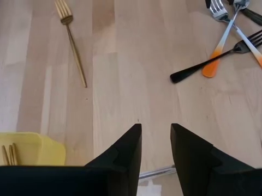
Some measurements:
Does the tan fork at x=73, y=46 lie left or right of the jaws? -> Left for the tan fork at x=73, y=46.
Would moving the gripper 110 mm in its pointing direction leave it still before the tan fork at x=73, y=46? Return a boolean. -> True
